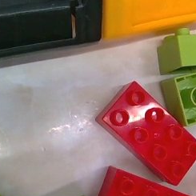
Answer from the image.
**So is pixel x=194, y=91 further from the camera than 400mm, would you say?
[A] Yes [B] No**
[B]

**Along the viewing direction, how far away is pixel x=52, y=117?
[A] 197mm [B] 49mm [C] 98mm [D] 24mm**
[A]

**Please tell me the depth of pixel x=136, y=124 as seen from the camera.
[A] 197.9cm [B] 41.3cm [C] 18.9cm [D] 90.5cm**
[C]

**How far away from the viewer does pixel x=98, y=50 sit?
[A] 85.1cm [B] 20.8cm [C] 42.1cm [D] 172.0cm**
[B]

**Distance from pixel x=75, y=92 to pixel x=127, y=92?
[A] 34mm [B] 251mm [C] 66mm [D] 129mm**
[A]

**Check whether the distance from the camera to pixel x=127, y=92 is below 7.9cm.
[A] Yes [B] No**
[B]

